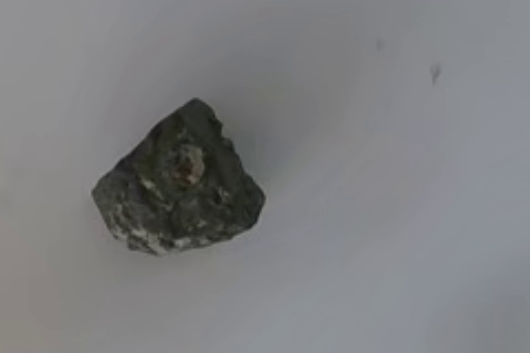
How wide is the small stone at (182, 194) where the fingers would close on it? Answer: around 1 inch
